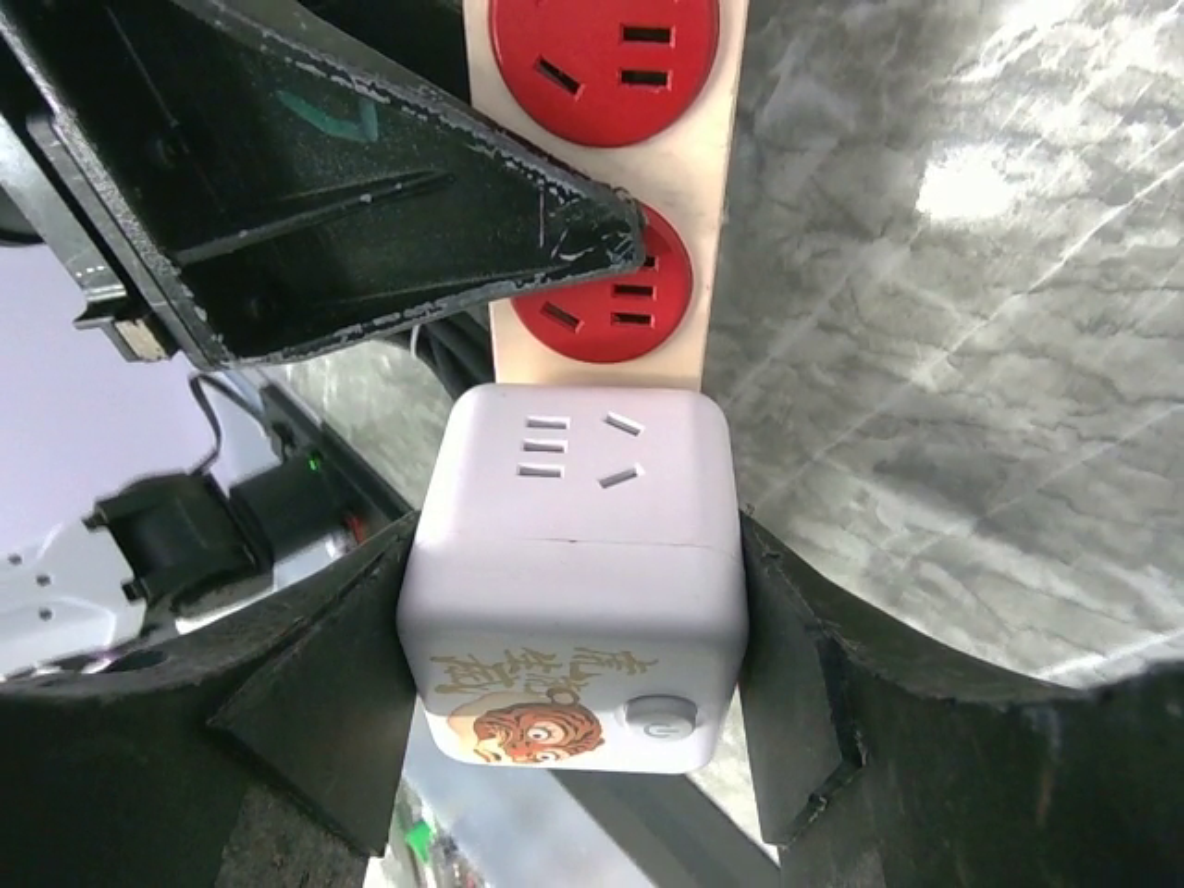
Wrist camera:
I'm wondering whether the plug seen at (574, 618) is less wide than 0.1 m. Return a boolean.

true

